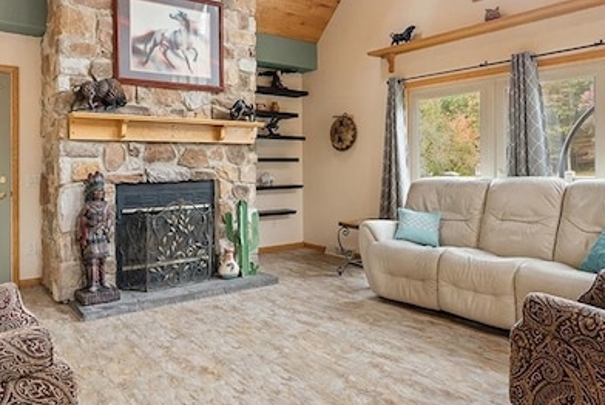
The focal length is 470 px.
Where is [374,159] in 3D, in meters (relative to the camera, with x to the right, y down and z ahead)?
(0.80, -0.50, 5.48)

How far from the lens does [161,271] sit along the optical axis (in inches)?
164

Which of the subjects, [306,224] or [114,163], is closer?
[114,163]

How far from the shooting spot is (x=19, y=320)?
5.81 ft

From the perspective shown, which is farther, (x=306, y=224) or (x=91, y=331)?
(x=306, y=224)

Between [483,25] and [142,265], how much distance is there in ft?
12.0

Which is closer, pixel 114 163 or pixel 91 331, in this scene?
pixel 91 331

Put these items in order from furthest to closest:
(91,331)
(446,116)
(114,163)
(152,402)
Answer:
(446,116)
(114,163)
(91,331)
(152,402)

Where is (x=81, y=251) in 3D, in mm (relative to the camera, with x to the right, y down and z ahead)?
(-1851, 401, 3820)

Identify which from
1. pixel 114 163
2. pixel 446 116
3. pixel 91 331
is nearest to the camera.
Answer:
pixel 91 331

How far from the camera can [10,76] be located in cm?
400

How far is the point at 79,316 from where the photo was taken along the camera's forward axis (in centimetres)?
352

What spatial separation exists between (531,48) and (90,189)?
3894 millimetres

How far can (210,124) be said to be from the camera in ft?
14.4

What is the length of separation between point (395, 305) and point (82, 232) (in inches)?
103

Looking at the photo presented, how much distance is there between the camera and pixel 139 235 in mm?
4041

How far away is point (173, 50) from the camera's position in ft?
13.8

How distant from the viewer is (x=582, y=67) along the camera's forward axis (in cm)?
388

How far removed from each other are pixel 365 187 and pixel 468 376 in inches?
120

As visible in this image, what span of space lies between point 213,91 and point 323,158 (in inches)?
79.2

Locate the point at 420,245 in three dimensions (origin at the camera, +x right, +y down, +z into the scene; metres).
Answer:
(0.95, 0.33, 4.03)

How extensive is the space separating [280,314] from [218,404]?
1380 millimetres

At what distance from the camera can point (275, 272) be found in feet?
16.7
